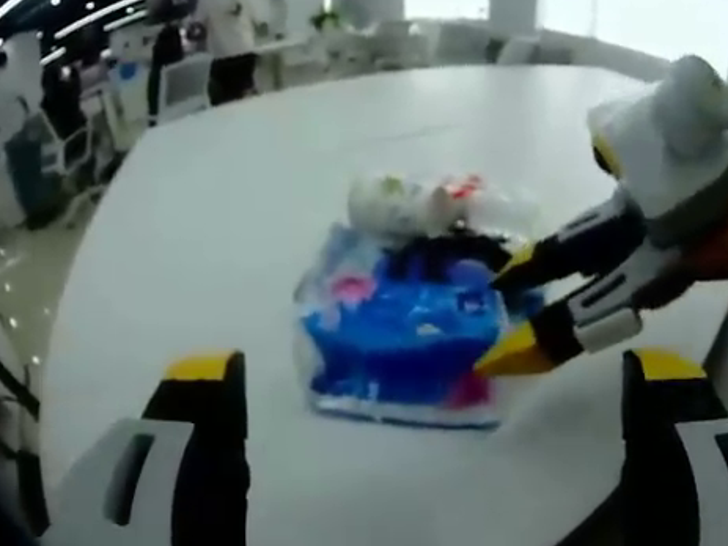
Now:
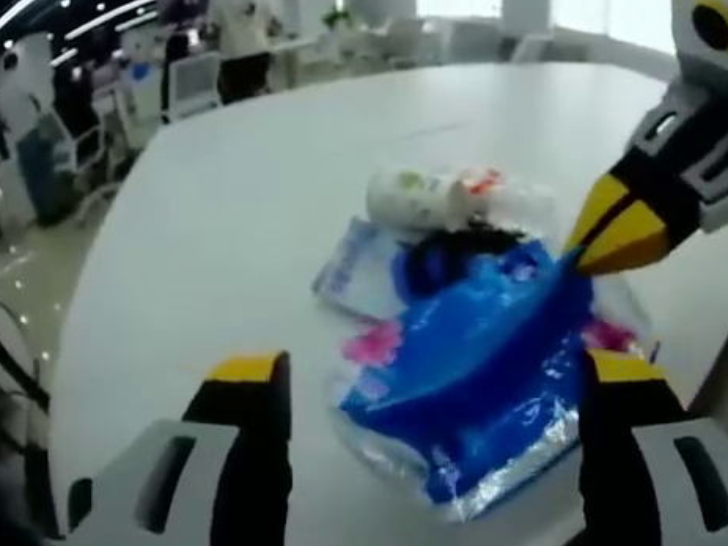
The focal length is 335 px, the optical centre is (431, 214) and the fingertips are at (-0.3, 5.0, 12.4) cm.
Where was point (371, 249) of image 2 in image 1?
[353, 255]
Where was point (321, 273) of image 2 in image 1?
[302, 279]
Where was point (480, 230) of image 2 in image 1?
[462, 235]
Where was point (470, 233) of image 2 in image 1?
[452, 239]
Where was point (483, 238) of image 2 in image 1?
[466, 243]
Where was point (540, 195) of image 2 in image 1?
[523, 200]
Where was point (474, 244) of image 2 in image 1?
[456, 250]
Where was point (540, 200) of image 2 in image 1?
[523, 205]
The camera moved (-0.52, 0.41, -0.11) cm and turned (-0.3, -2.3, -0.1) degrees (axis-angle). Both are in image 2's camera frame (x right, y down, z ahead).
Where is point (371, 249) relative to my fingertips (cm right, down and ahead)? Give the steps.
Same point in image 1: (353, 255)
Lens distortion: small
Without the rotation = (353, 255) rotated by (0.3, 2.3, 0.1) degrees = (367, 253)
Disparity in x = 367 - 371 = -4 px, too small to triangulate
Estimated depth ≈ 31.6 cm
Right of the camera = (x - centre x) × depth / focal length = (371 - 431) × 31.6 / 335 = -5.7 cm
Down from the camera = (y - centre y) × depth / focal length = (249 - 214) × 31.6 / 335 = 3.3 cm
Offset = (right, down, depth) - fingertips = (-5.7, 3.3, 31.6) - (-0.3, 5.0, 12.4) = (-5.4, -1.7, 19.2) cm
Between the fingers? no
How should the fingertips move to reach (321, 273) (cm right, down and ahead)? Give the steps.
Same point in image 1: (302, 279)
Lens distortion: small
Without the rotation = (302, 279) rotated by (0.3, 2.3, 0.1) degrees = (317, 276)
Disparity in x = 317 - 321 = -4 px, too small to triangulate
Estimated depth ≈ 27.6 cm
Right of the camera ≈ -9.5 cm
Down from the camera ≈ 5.1 cm
Offset = (right, down, depth) - fingertips = (-9.5, 5.1, 27.6) - (-0.3, 5.0, 12.4) = (-9.2, 0.1, 15.2) cm
Between the fingers? no
